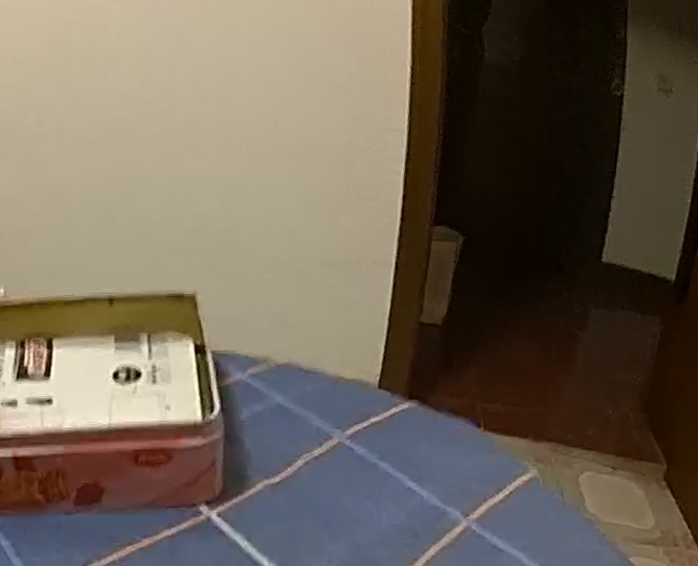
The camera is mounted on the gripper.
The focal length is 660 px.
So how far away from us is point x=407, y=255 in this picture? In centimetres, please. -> 145.6 centimetres, roughly.
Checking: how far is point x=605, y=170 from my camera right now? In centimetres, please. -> I'd say 289.8 centimetres.
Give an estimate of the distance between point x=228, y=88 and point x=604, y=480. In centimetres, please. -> The distance is about 121.6 centimetres.
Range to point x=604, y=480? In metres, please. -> 1.488 metres.
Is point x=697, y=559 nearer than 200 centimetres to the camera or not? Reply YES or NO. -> YES
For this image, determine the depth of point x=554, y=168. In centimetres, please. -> Around 291.3 centimetres.
